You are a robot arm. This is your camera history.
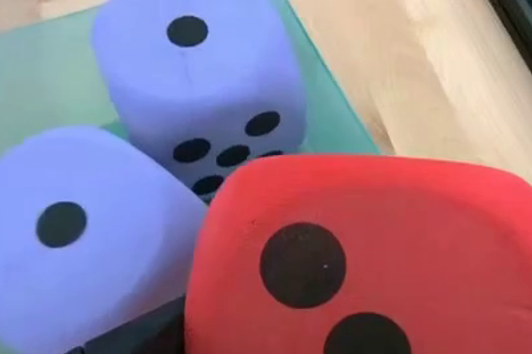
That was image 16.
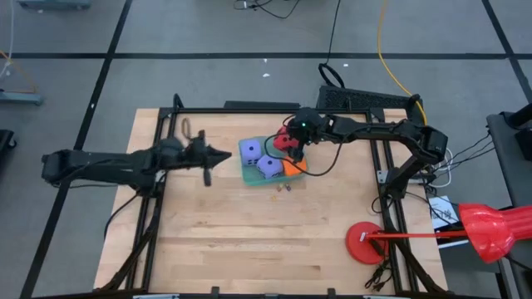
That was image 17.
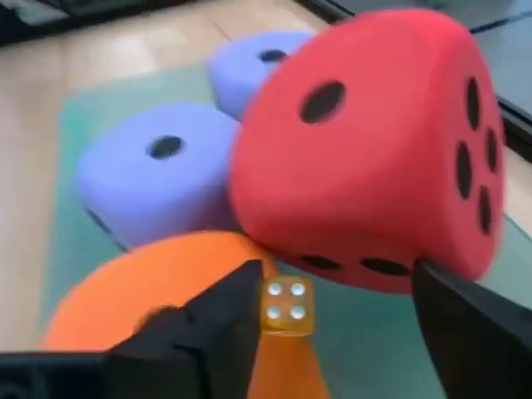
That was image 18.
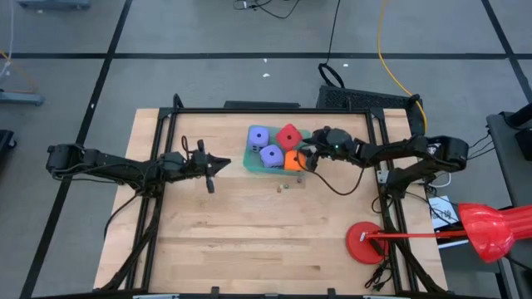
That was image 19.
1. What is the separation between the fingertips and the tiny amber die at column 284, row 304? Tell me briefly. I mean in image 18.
Close to 2.0 cm.
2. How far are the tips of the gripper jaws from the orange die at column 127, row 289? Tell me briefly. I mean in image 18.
The orange die at column 127, row 289 is 6.9 cm away.
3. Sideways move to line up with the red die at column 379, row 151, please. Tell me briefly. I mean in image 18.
Something like 1.1 cm to the right.
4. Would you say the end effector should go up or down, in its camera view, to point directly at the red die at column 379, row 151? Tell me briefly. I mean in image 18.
Up from the camera's view.
